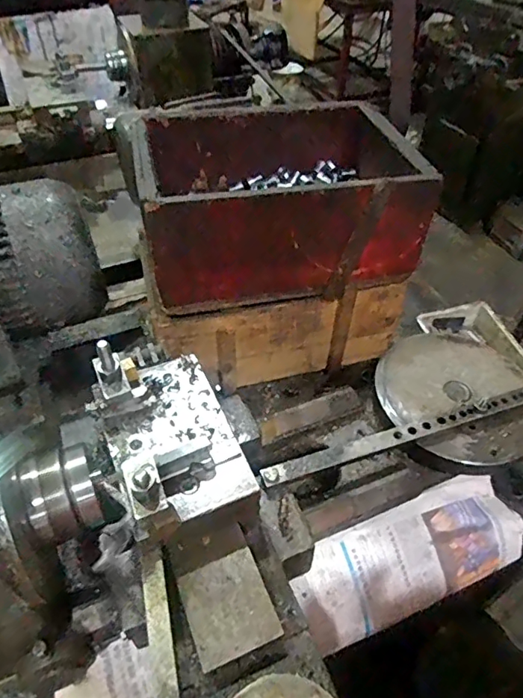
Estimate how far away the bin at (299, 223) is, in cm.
68.1
